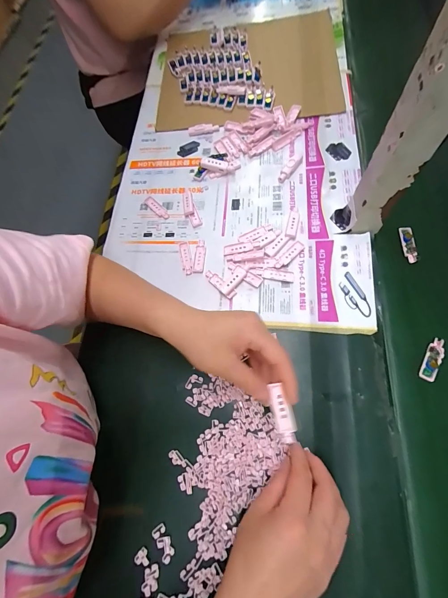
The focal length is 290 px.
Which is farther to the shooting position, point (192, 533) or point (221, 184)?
point (221, 184)

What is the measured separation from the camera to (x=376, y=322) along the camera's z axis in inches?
14.37

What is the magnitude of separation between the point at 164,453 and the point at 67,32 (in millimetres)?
1004

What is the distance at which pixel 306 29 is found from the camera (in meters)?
0.667

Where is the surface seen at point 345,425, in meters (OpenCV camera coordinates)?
(0.141, 0.146, 0.332)

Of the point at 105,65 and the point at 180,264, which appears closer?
the point at 180,264

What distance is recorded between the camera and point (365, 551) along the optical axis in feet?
0.969

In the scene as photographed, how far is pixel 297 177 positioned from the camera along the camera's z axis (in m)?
0.460

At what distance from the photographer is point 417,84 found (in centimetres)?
23.9

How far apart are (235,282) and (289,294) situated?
7.7cm

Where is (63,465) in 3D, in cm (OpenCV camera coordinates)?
(-12.8, 13.3, 22.8)

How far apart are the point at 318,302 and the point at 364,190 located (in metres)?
0.146

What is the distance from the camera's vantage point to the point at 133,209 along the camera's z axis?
482 millimetres

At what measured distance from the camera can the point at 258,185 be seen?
0.461 m

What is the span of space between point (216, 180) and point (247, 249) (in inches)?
5.90

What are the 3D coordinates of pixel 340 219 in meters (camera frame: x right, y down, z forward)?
(0.168, -0.115, 0.413)

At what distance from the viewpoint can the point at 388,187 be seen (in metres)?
0.316

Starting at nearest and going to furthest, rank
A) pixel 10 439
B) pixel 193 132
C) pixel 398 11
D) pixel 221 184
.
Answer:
pixel 10 439 → pixel 221 184 → pixel 193 132 → pixel 398 11

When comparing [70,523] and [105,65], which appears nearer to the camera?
[70,523]

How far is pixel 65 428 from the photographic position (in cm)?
23.9

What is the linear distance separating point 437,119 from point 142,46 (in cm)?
75.2

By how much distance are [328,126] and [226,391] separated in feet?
1.552

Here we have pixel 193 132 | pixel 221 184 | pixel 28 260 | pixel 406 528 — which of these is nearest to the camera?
pixel 28 260
